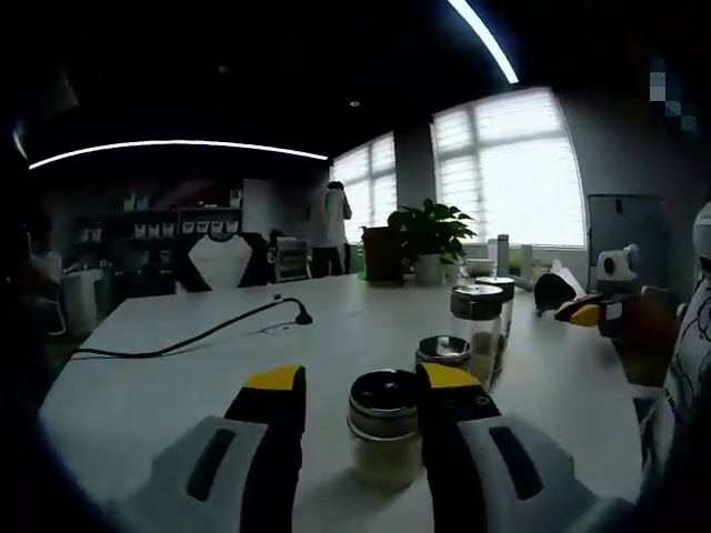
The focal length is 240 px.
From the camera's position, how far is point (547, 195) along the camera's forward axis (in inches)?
67.46

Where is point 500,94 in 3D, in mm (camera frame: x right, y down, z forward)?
(1622, -1983, 1839)

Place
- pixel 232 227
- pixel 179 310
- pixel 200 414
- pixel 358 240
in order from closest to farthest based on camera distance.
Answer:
pixel 200 414 < pixel 179 310 < pixel 358 240 < pixel 232 227

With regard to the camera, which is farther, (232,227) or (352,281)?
(232,227)

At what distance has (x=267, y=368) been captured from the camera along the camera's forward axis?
0.291 m

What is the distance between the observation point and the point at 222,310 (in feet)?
1.871

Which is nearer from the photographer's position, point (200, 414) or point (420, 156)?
point (200, 414)

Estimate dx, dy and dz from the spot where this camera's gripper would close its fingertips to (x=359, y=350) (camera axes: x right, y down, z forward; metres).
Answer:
(-0.002, 0.091, 0.239)

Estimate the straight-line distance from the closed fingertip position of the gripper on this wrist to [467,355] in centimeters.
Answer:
8.6

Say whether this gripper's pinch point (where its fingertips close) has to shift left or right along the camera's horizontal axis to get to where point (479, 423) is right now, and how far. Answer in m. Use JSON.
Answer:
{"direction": "right", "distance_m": 0.035}

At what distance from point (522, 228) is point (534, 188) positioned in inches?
17.64

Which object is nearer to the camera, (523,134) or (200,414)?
(200,414)

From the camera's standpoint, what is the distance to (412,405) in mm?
101

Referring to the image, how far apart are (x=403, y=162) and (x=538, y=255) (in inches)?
85.39

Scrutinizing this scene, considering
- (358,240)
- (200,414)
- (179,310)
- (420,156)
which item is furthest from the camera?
(358,240)

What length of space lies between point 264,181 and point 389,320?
5443 millimetres

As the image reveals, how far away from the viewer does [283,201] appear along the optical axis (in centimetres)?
526.1

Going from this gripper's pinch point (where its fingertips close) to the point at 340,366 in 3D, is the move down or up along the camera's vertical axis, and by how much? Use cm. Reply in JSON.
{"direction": "down", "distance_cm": 9.6}

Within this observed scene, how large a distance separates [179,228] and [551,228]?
5929 mm

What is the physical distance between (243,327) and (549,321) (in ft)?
2.260

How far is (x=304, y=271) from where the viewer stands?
3115mm

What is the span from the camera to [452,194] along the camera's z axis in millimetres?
2598

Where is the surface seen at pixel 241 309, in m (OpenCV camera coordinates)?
(-0.343, 0.130, 0.592)

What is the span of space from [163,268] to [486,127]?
5.723 metres

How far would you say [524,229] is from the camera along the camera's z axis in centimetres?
195.9

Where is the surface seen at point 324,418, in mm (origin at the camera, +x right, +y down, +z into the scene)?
(-38, 154, 194)

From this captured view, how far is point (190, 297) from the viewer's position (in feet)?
2.303
